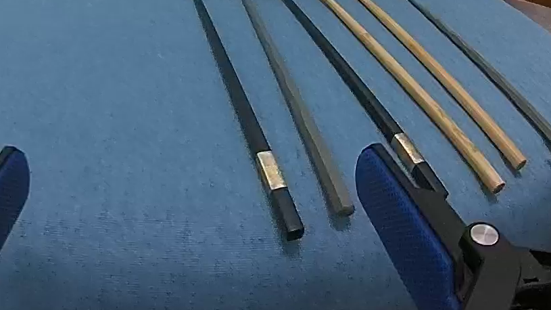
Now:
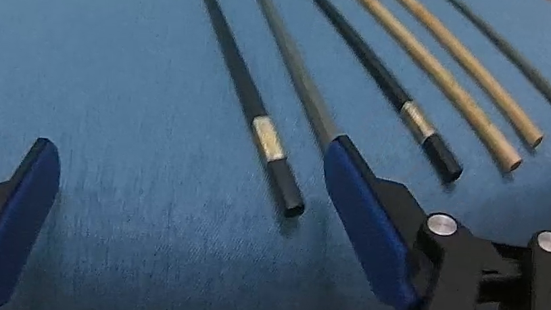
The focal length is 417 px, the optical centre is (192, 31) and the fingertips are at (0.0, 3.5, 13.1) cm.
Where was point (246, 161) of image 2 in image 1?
[252, 191]
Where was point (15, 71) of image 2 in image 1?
[34, 109]
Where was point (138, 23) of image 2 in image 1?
[148, 63]
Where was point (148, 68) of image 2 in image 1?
[159, 107]
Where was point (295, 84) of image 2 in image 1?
[295, 120]
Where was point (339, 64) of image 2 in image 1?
[336, 100]
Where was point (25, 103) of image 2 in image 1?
[46, 140]
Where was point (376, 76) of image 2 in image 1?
[369, 110]
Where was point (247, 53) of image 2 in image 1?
[250, 90]
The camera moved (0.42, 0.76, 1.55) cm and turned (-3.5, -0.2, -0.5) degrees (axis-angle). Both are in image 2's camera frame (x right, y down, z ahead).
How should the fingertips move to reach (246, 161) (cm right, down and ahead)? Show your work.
In image 1: (252, 191)
Lens distortion: small
Without the rotation = (252, 191) rotated by (3.5, 0.2, 0.5) degrees = (251, 163)
Disparity in x = 251 − 246 = 5 px, too small to triangulate
Depth ≈ 13.9 cm
Right of the camera ≈ 1.9 cm
Down from the camera ≈ 4.5 cm
Offset = (right, down, depth) − fingertips = (1.9, 4.5, 13.9) − (0.0, 3.5, 13.1) = (1.9, 1.0, 0.8) cm
Between the fingers? maybe
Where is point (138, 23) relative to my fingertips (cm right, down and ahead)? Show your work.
In image 1: (148, 63)
Lens distortion: small
Without the rotation = (148, 63) rotated by (3.5, 0.2, 0.5) degrees = (149, 37)
Disparity in y = 37 − 23 = 14 px
Pixels from centre = 37 − 31 = 6 px
Depth = (focal length × move down − pixels from centre × move ahead) ÷ disparity = (417 × 0.76 − 6 × 1.55) ÷ 14 = (316.92 − 9.3) ÷ 14 = 307.62 ÷ 14 = 22.0 cm
Right of the camera = (x − centre x) × depth ÷ focal length = (138 − 192) × 22.0 ÷ 417 = -2.8 cm
Down from the camera = (y − centre y) × depth ÷ focal length = (23 − 31) × 22.0 ÷ 417 = -0.4 cm
Offset = (right, down, depth) − fingertips = (-2.8, -0.4, 22.0) − (0.0, 3.5, 13.1) = (-2.8, -3.9, 8.9) cm
Between the fingers? no
